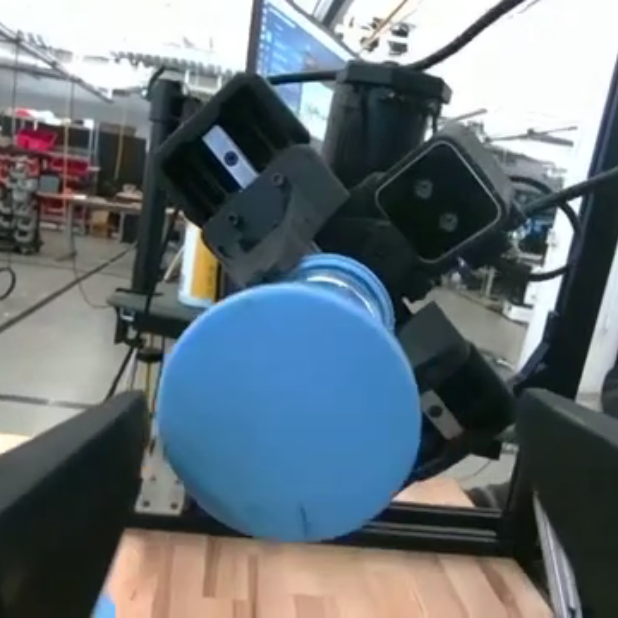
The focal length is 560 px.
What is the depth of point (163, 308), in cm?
98.8
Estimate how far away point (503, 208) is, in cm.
23.2
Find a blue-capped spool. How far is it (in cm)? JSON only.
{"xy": [289, 412], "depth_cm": 9.0}
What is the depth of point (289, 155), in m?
0.217
